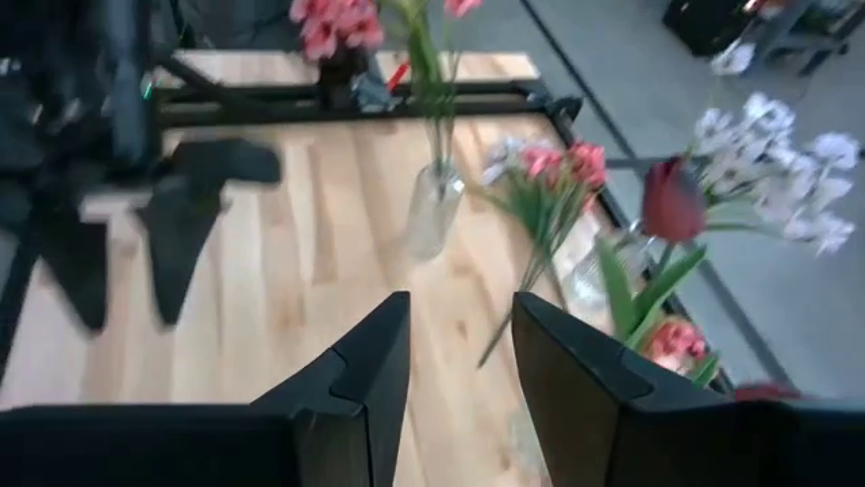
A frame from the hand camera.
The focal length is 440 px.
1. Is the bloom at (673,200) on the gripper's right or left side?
Right.
